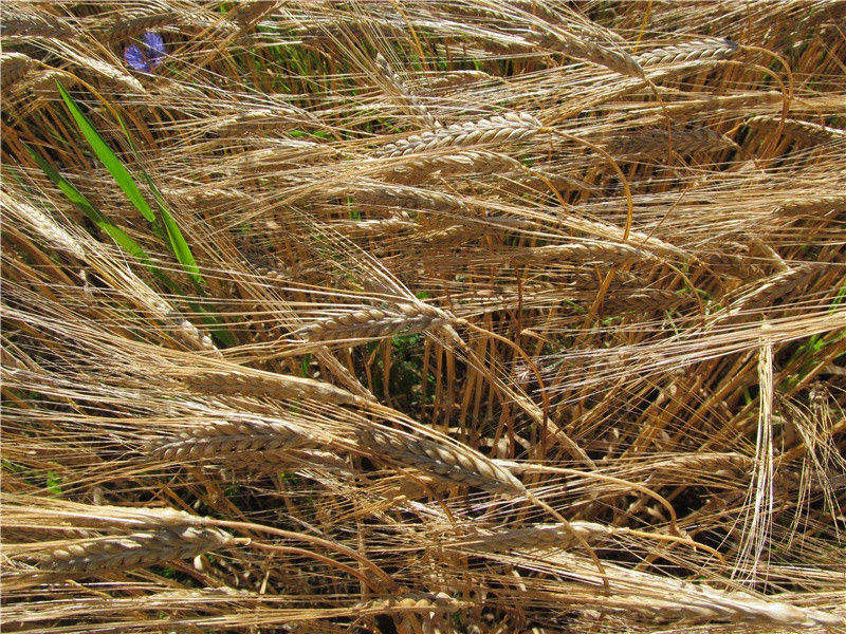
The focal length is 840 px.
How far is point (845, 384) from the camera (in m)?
0.475
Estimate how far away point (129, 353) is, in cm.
32.3
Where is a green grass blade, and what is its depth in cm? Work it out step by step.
Position in the image: (168, 221)
Edge pixels: (120, 117), (200, 286)
Size in the image = sqrt((200 - 120)^2 + (286 - 117)^2) = 187 px
Real size ≈ 8.5 cm
Distance = focal length * real size / size in the image = 840 * 8.5 / 187 = 38.2 cm
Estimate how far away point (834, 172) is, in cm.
39.5
